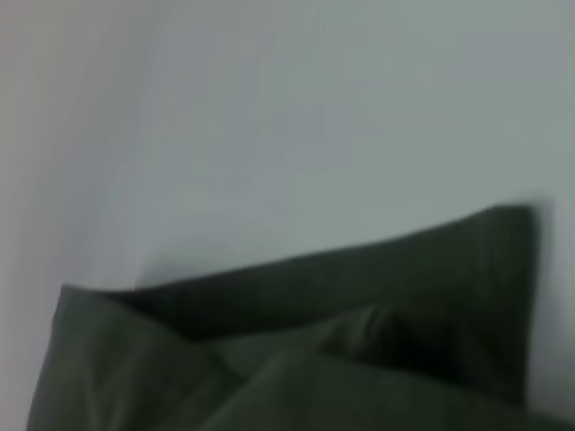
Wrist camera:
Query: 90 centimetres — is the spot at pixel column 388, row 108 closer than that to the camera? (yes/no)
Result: Yes
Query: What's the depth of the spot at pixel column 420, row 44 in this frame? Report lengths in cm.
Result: The depth is 34.0 centimetres.
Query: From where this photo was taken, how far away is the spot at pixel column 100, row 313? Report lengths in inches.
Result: Depth: 14.2 inches.
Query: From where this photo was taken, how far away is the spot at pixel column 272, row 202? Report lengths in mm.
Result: It's roughly 381 millimetres from the lens.
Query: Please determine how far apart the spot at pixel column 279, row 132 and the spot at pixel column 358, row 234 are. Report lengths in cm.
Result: About 7.0 centimetres.
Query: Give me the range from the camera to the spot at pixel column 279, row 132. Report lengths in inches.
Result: Roughly 15.4 inches from the viewpoint.
